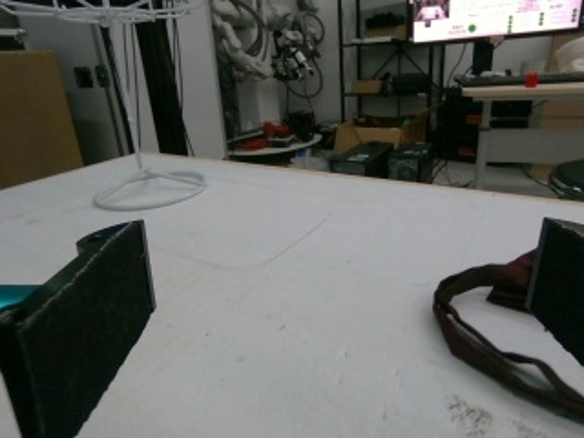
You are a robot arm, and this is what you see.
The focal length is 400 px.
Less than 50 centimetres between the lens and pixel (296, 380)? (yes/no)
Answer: yes
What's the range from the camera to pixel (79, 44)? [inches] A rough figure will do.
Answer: Maybe 80 inches.
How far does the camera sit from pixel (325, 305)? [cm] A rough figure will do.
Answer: I'd say 25 centimetres.
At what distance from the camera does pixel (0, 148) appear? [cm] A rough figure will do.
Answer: The camera is 165 centimetres from pixel (0, 148).
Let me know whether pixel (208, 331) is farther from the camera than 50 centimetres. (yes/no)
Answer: no
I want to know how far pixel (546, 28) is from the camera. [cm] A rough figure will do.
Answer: I'd say 141 centimetres.
